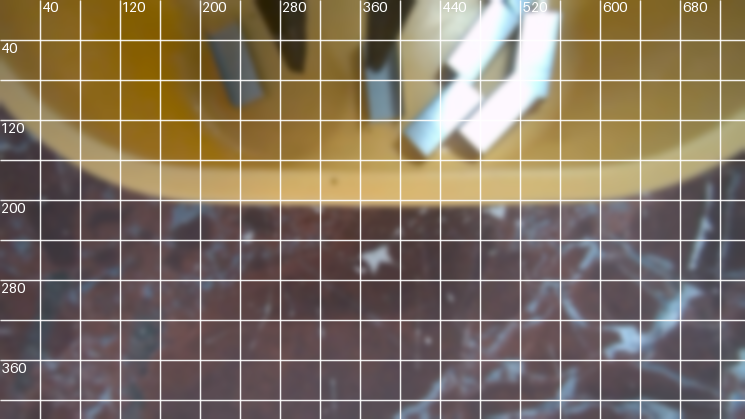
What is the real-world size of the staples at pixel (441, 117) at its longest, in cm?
Roughly 2.8 centimetres at its longest.
